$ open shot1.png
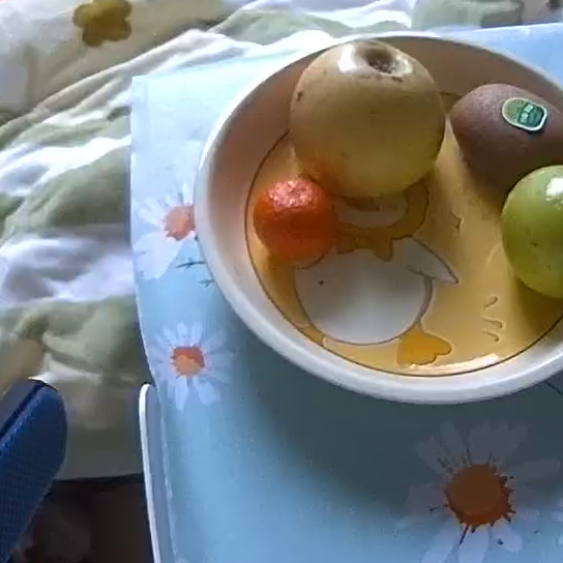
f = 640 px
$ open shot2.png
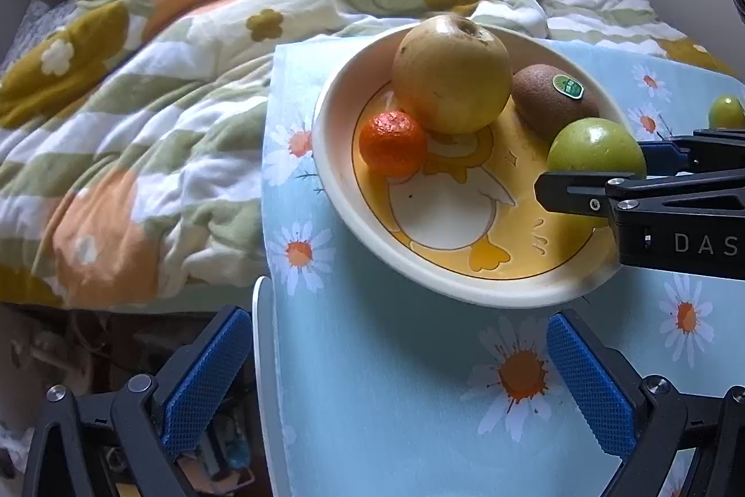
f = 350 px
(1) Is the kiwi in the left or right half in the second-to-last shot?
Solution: right
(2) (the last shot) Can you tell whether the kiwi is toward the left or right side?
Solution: right
